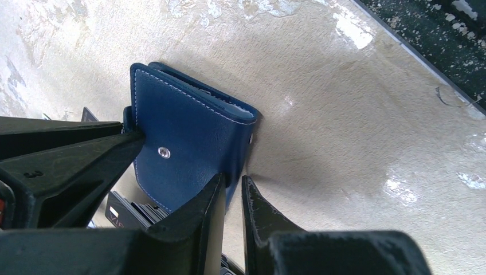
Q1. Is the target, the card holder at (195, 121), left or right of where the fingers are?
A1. Going by the photo, left.

